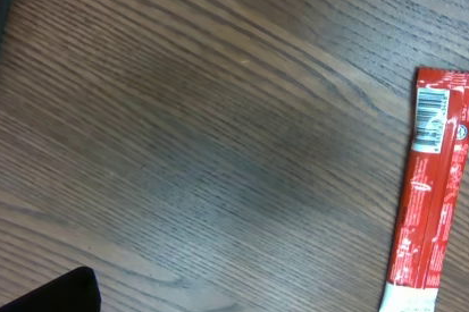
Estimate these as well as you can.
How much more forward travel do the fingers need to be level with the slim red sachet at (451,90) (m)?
0.113 meters
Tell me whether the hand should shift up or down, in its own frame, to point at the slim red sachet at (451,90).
up
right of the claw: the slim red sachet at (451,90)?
yes
